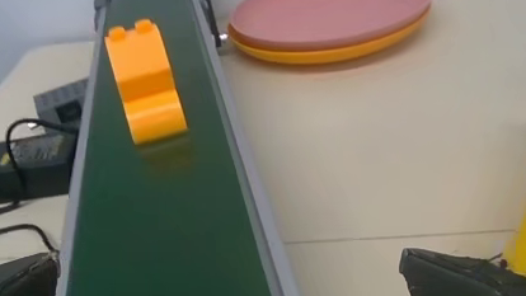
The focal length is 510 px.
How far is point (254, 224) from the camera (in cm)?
23.0
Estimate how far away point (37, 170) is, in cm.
42.3
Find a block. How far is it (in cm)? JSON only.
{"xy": [146, 79], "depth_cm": 28.8}
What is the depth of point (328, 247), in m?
0.32
